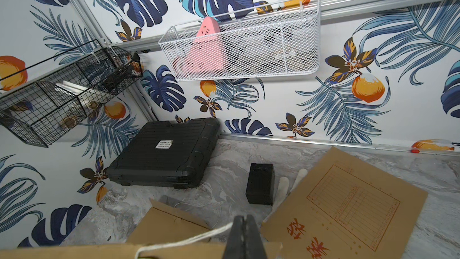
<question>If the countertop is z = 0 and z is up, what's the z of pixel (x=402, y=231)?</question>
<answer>Its height is 0 millimetres.</answer>
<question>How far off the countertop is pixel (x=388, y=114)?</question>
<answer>It's 103 millimetres up.</answer>
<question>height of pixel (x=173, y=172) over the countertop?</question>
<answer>Its height is 75 millimetres.</answer>
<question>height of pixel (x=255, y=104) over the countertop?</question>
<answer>Its height is 133 millimetres.</answer>
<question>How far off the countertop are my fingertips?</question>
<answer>The tips are 397 millimetres up.</answer>
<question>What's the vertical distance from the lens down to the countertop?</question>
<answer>It's 492 millimetres up.</answer>
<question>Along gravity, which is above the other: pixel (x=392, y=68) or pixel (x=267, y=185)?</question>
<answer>Pixel (x=392, y=68) is higher.</answer>
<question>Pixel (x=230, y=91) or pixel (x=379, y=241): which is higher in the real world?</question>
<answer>Pixel (x=230, y=91) is higher.</answer>
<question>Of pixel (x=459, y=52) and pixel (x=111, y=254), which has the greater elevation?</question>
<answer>It's pixel (x=111, y=254).</answer>
